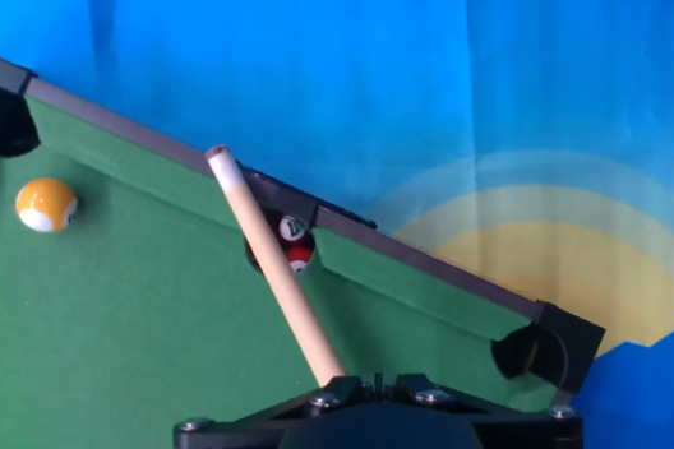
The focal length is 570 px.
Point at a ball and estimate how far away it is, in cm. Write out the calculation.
Pixel: (46, 198)
Edges: (34, 228), (58, 180)
Span in pixels = √((58 − 34)² + (228 − 180)²) = 54 px
Physical span ≈ 2.4 cm
Distance = focal length × physical span / span in pixels = 570 × 2.4 / 54 = 25.3 cm
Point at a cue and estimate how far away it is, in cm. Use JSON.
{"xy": [304, 324], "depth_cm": 27.9}
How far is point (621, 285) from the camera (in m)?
0.381
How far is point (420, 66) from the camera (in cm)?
35.8
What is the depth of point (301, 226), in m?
0.300
